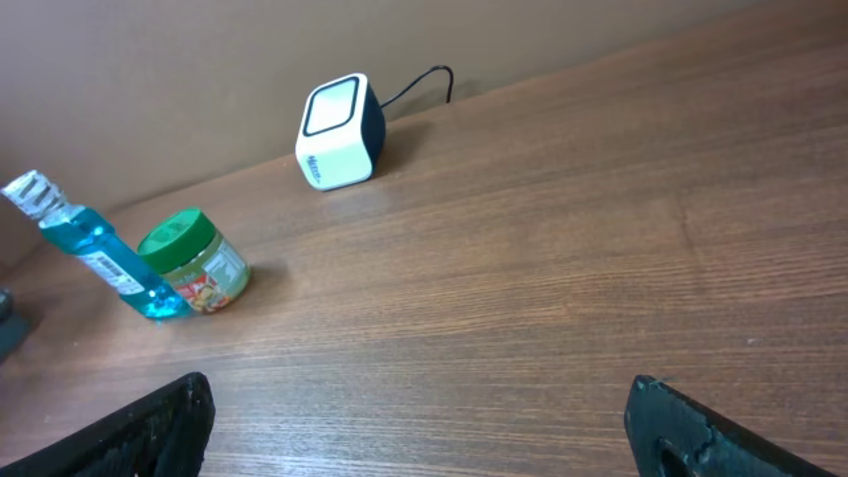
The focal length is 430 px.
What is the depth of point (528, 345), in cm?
25.5
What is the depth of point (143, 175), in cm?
78.0
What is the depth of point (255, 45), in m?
0.591
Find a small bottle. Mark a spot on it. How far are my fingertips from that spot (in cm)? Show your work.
Where the fingertips would meet: pixel (418, 395), depth ~ 9.5 cm
Small bottle: pixel (74, 227), depth ~ 37.5 cm
Forward = object depth - fingertip depth = 37.5 - 9.5 = 28.0 cm
Right of the fingertips ~ -30.4 cm
Down from the fingertips ~ -4.4 cm
Distance = sqrt(forward**2 + right**2 + down**2) = sqrt(28.0**2 + (-30.4)**2 + (-4.4)**2) = 41.6 cm
